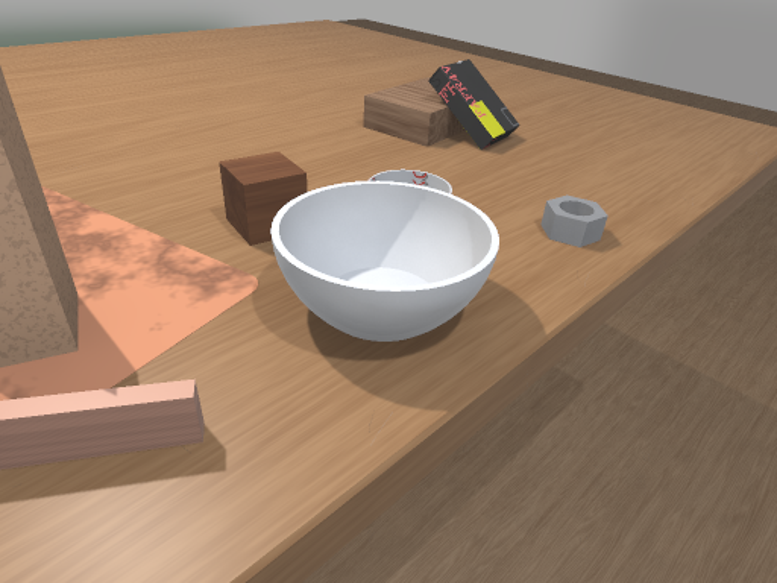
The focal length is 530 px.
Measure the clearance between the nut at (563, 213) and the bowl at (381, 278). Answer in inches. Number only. 3.0
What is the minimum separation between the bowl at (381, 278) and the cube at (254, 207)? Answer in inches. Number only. 1.3
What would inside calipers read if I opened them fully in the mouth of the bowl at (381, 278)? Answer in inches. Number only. 3.7
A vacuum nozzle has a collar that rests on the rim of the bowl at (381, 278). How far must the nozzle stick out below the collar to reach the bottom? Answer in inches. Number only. 1.6
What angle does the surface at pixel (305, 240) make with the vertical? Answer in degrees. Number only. 24
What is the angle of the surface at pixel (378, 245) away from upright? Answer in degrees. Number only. 36
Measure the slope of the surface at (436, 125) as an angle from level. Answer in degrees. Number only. 90
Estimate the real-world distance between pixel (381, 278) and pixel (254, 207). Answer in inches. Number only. 3.2
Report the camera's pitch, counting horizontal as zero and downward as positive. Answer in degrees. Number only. 35
